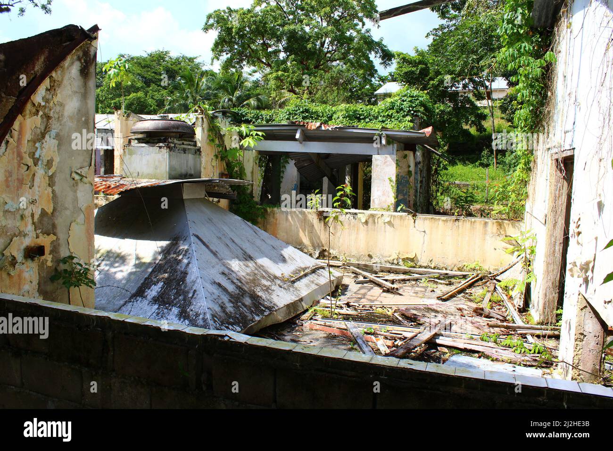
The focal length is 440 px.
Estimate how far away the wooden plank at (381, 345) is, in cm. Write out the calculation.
Edge pixels: (374, 336), (385, 354)
Actual size ≈ 30.6 cm
Size in the image = sqrt((385 - 374)^2 + (354 - 336)^2) = 21 px
Depth = focal length * actual size / size in the image = 440 * 30.6 / 21 = 641.1 cm
